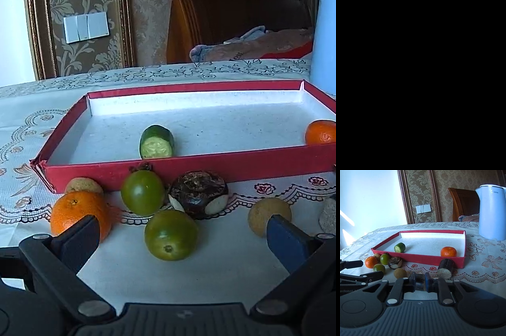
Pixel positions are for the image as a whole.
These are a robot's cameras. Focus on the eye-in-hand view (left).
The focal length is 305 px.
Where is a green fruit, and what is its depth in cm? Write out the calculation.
Pixel: (171, 234)
Opposite edges: (151, 219), (192, 253)
Apparent span = sqrt((192 - 151)**2 + (253 - 219)**2) = 53 px
True span ~ 3.3 cm
Depth = focal length * true span / apparent span = 305 * 3.3 / 53 = 19.0 cm
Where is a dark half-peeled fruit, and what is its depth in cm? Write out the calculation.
Pixel: (198, 193)
Opposite edges: (169, 197), (229, 193)
Apparent span = sqrt((229 - 169)**2 + (197 - 193)**2) = 60 px
True span ~ 4.5 cm
Depth = focal length * true span / apparent span = 305 * 4.5 / 60 = 22.9 cm
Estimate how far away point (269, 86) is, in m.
0.419
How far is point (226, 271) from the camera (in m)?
0.176
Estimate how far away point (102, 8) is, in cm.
98.3
